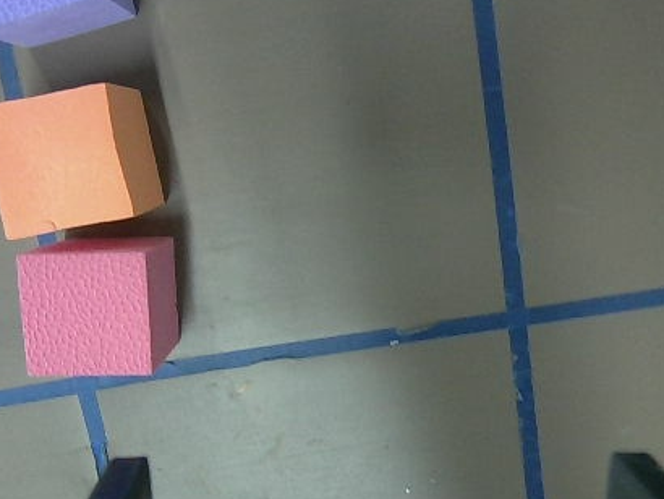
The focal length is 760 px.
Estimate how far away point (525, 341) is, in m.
0.408
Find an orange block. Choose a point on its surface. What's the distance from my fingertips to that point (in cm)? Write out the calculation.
Where the fingertips would meet: pixel (378, 468), depth ≈ 15.9 cm
Orange block: pixel (72, 161), depth ≈ 33.6 cm
Ahead = object depth - fingertip depth = 33.6 - 15.9 = 17.7 cm
Right of the fingertips ≈ -12.4 cm
Down from the fingertips ≈ -9.3 cm
Distance = √(ahead² + right² + down²) = √(17.7² + (-12.4)² + (-9.3)²) = 23.5 cm
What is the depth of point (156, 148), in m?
0.393
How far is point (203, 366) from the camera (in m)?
0.417
